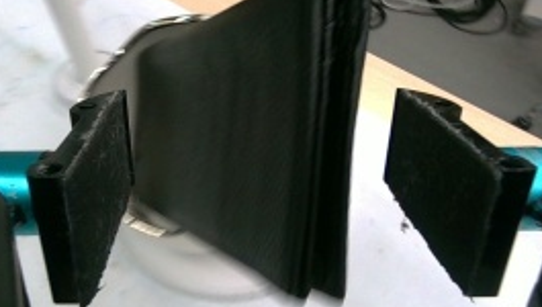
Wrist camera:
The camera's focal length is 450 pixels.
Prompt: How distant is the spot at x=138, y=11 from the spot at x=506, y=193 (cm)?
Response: Approx. 40 cm

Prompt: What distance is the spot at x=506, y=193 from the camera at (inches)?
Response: Approx. 3 in

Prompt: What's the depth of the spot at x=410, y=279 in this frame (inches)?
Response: Approx. 11 in

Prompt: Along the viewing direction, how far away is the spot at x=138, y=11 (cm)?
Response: Approx. 41 cm

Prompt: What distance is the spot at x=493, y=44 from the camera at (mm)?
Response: Approx. 1348 mm

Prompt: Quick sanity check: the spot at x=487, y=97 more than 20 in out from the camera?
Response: Yes

